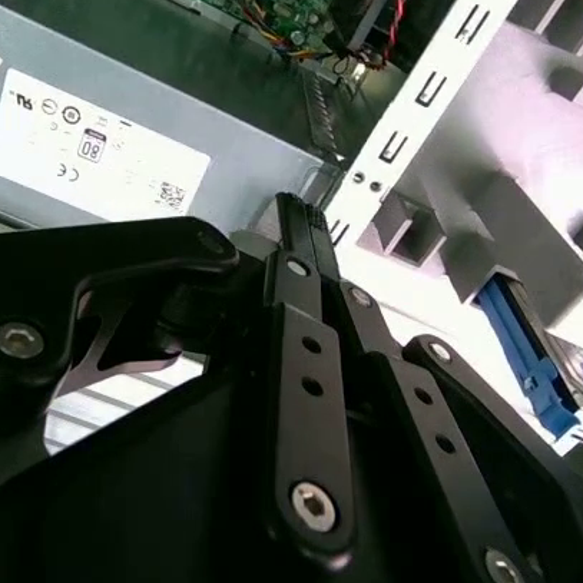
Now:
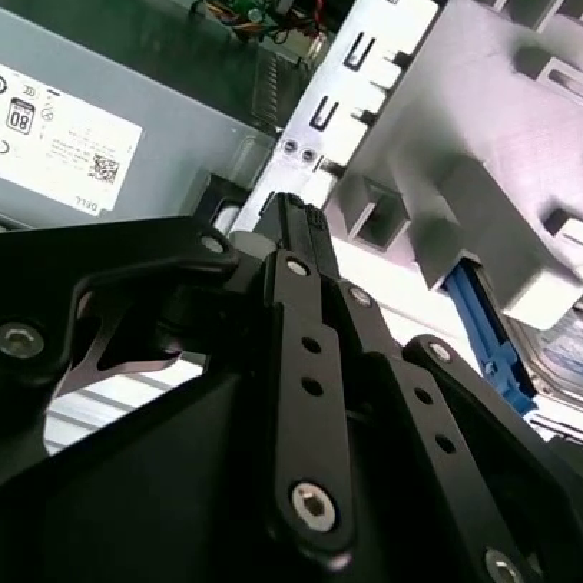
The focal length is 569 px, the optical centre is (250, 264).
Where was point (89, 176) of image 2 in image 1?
[155, 203]
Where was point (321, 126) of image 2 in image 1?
[389, 159]
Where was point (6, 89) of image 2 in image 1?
[79, 120]
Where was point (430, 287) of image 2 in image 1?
[462, 300]
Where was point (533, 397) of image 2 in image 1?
[575, 412]
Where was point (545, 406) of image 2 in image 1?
out of view
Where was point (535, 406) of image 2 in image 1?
[577, 421]
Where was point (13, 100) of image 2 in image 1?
[86, 131]
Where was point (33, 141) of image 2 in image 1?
[103, 169]
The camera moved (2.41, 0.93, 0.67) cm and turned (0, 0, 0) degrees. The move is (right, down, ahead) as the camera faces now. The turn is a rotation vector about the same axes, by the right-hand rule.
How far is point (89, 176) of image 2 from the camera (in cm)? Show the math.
In image 1: (155, 203)
Lens distortion: small
Corrected for the turn = (155, 203) rotated by (0, 0, 0) degrees = (155, 203)
Shift in x = 155 - 89 = 66 px
Pixels from centre = 155 - 250 = -95 px
Depth = (focal length × move right - pixels from centre × move ahead) / shift = (569 × 2.41 - (-95) × 0.67) / 66 = (1371.29 - (-63.65)) / 66 = 1434.94 / 66 = 21.7 cm
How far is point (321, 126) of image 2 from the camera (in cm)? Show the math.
In image 1: (389, 159)
Lens distortion: small
Corrected for the turn = (389, 159) rotated by (0, 0, 0) degrees = (389, 159)
Shift in x = 389 - 321 = 68 px
Pixels from centre = 389 - 250 = 139 px
Depth = (focal length × move right - pixels from centre × move ahead) / shift = (569 × 2.41 - 139 × 0.67) / 68 = (1371.29 - 93.13) / 68 = 1278.16 / 68 = 18.8 cm
